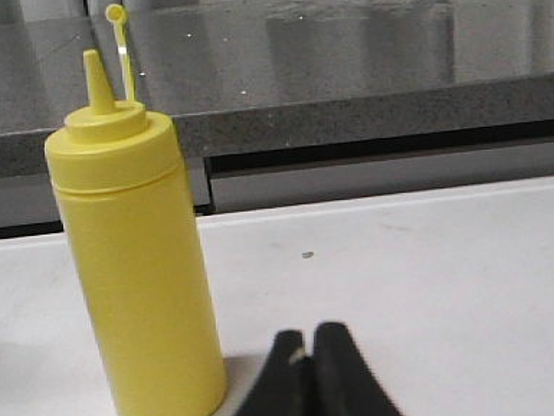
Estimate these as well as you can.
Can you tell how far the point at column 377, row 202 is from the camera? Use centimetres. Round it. Maybe 61 cm.
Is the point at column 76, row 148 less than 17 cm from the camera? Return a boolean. false
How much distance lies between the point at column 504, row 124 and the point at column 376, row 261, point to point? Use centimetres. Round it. ~19 cm
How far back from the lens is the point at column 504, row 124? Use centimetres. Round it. About 61 cm from the camera.
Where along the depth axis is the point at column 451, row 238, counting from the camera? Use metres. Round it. Around 0.53 m.
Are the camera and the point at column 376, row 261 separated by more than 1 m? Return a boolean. false
